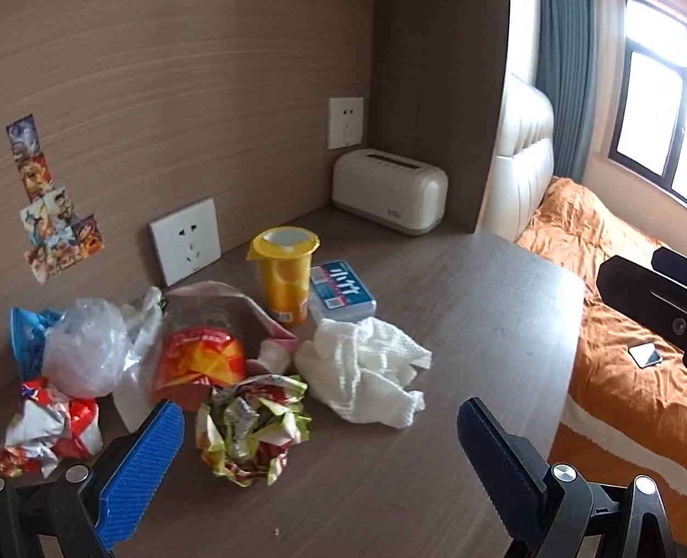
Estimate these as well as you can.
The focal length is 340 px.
How far back from the lens is the spot at pixel (90, 136)? (in metres) Number only.
Answer:
0.231
How far away from the viewer does the spot at pixel (409, 525) sit? (in metres) Number only.
Answer:
0.179
Tell me the distance from the camera to the spot at pixel (429, 357). (in metres) Number only.
Answer:
0.290
